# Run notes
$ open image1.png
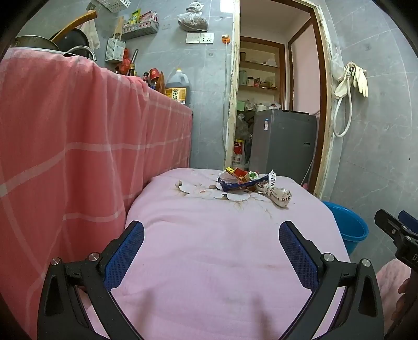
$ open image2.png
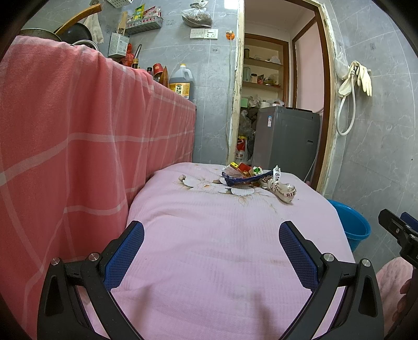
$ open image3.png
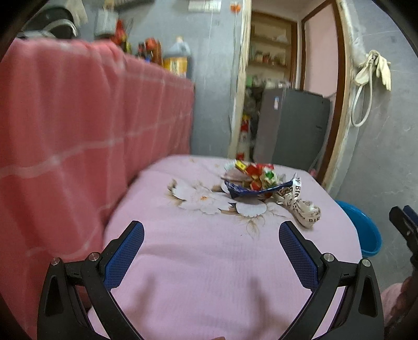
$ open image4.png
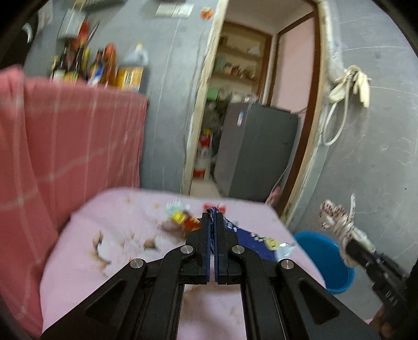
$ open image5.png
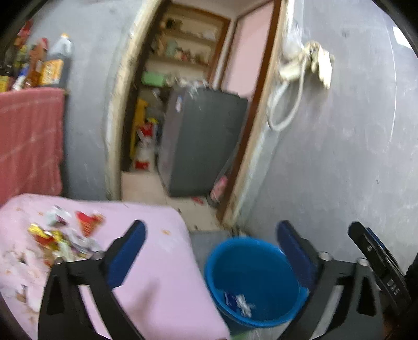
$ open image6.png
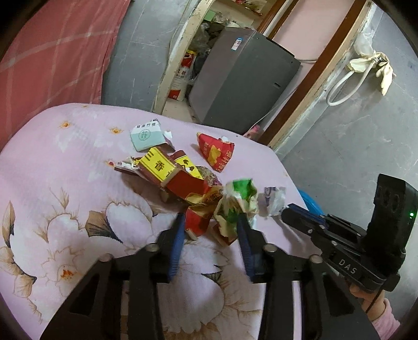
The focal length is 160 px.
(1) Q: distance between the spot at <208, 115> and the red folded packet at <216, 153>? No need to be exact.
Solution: 98 centimetres
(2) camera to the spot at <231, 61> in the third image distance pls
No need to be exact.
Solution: 64 centimetres
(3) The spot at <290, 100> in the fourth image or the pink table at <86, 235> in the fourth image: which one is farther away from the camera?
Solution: The spot at <290, 100> in the fourth image
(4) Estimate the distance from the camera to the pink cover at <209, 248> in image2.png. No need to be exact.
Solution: 19 centimetres
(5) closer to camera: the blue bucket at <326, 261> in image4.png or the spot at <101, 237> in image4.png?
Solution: The spot at <101, 237> in image4.png
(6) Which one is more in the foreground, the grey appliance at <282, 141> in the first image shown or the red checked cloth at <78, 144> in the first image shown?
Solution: The red checked cloth
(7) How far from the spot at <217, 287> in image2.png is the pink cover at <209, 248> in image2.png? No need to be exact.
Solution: 6 centimetres
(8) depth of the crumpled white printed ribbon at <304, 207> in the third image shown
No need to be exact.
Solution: 21 centimetres
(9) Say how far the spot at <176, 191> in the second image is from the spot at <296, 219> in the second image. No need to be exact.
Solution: 24 centimetres
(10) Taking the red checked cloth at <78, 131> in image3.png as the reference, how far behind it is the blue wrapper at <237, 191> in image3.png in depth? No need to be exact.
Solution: 14 centimetres
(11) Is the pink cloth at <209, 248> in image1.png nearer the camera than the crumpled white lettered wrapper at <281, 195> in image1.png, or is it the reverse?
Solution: The pink cloth
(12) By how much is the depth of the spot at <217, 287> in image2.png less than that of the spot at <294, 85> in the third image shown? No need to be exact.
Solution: 145 centimetres
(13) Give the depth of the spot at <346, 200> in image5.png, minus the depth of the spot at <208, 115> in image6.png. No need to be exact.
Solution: -61 centimetres
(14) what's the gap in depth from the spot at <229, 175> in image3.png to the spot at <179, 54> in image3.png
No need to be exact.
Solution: 23 centimetres
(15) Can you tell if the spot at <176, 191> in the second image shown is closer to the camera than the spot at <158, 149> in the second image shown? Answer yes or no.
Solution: Yes
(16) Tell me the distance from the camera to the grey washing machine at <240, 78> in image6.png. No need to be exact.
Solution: 88 centimetres
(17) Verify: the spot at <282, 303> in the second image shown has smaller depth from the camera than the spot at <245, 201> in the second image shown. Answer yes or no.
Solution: Yes
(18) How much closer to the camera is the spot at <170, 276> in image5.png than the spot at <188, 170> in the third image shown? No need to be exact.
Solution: 17 centimetres
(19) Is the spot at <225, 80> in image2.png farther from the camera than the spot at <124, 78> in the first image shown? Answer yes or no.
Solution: Yes
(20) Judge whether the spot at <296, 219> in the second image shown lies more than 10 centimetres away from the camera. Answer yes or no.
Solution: Yes
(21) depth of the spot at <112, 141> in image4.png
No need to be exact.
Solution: 35 centimetres
